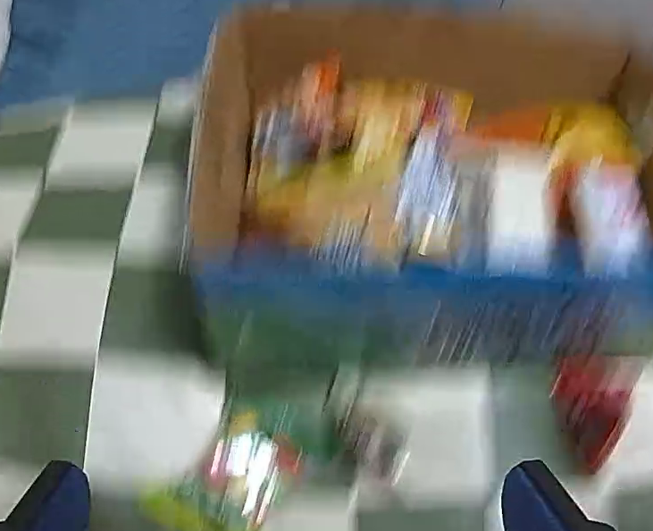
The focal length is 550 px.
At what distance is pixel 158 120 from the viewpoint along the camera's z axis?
0.407 metres

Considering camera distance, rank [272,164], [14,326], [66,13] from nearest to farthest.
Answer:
1. [14,326]
2. [272,164]
3. [66,13]

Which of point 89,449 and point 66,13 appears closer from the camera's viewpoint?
point 89,449

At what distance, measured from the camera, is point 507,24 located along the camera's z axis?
14.57 inches

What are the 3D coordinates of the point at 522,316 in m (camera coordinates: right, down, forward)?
(0.093, 0.023, 0.251)

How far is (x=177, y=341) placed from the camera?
0.990 ft

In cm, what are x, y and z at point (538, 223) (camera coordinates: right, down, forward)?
(12.8, -2.6, 31.5)

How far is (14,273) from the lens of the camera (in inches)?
12.52

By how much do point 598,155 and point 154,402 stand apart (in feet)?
1.117

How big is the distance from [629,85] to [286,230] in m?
0.312

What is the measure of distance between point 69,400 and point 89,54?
923 mm

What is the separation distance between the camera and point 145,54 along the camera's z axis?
3.239 ft

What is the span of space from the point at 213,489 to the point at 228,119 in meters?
0.219

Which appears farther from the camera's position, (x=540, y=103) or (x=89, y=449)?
(x=540, y=103)

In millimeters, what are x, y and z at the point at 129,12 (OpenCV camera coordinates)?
(-418, -560, 1063)

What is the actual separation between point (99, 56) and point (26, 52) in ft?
0.597

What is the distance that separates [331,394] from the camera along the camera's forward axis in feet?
0.960

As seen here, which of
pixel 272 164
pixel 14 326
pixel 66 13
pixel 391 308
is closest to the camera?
pixel 391 308

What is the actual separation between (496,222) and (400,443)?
136 millimetres

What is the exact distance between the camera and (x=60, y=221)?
0.342m

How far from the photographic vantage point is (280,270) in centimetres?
21.8

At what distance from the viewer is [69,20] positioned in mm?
1039

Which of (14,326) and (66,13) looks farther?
(66,13)
